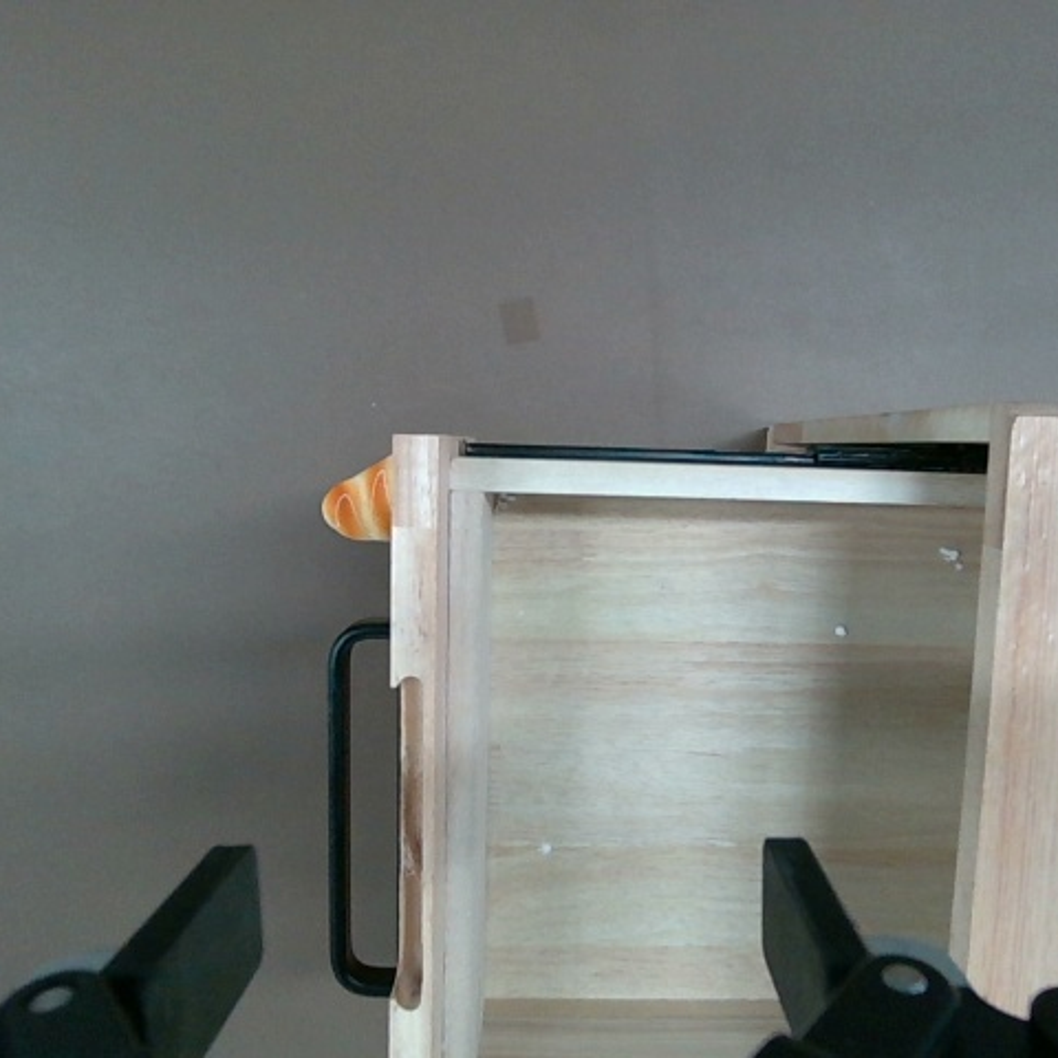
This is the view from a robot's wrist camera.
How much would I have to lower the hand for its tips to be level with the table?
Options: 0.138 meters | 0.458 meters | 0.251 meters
0.458 meters

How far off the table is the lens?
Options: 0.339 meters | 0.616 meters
0.616 meters

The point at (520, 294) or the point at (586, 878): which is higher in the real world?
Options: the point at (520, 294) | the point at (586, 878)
the point at (586, 878)

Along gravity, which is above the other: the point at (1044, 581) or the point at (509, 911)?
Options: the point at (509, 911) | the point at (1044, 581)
the point at (1044, 581)

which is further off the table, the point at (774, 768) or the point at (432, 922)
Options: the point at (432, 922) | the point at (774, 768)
the point at (432, 922)

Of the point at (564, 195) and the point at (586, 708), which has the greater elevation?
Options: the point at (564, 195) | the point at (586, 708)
the point at (586, 708)

